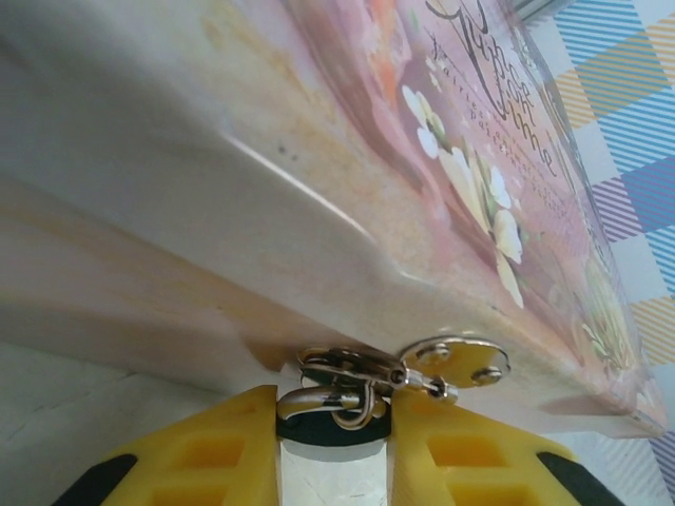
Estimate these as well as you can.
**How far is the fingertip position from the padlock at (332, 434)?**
~0.010m

